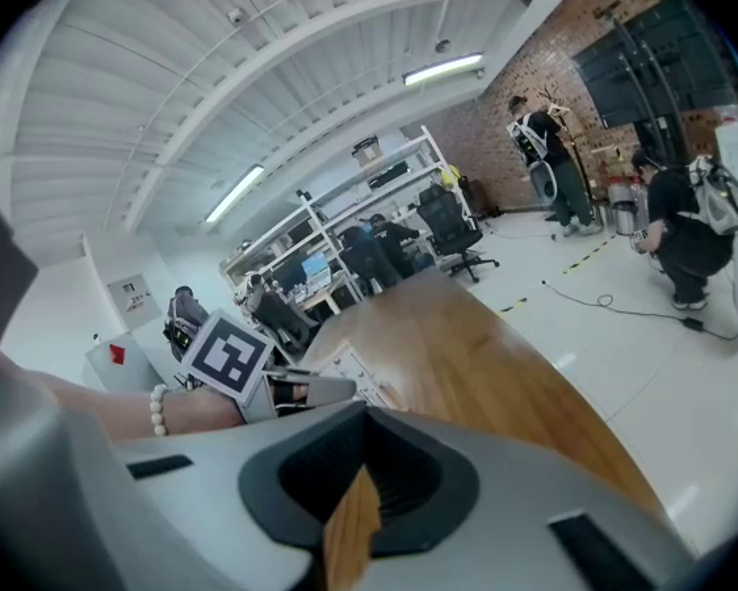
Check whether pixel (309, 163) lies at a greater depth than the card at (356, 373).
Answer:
Yes
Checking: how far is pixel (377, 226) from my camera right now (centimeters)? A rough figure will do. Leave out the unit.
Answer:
195
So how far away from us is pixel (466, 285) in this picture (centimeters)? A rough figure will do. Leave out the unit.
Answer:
218
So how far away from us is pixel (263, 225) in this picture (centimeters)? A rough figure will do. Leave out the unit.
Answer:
390
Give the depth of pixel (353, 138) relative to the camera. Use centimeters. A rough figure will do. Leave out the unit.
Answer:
283
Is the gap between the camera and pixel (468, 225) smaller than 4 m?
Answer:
Yes
